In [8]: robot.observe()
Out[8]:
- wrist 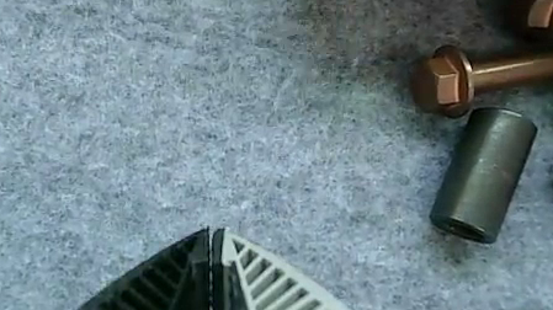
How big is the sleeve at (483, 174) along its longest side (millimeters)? 34 mm
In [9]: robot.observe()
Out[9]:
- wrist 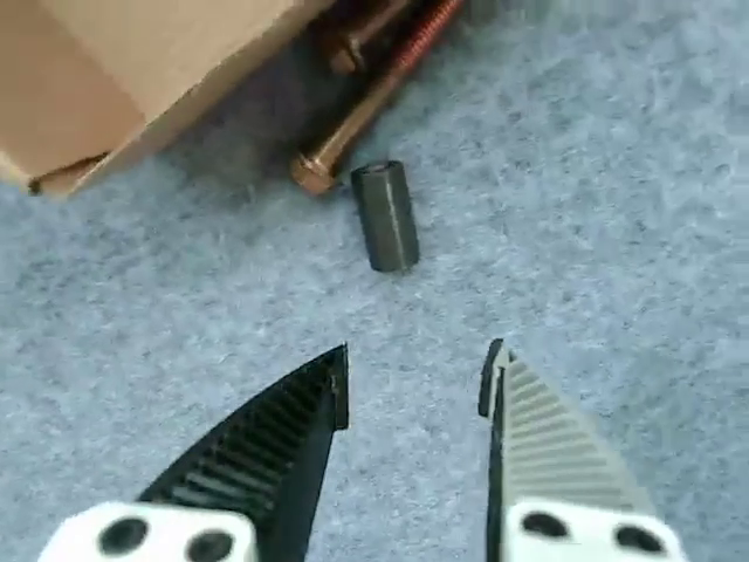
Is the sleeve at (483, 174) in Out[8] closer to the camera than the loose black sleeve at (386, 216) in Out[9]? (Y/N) Y
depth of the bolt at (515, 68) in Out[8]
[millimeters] 150 mm
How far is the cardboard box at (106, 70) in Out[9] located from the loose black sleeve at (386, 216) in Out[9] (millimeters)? 94 mm
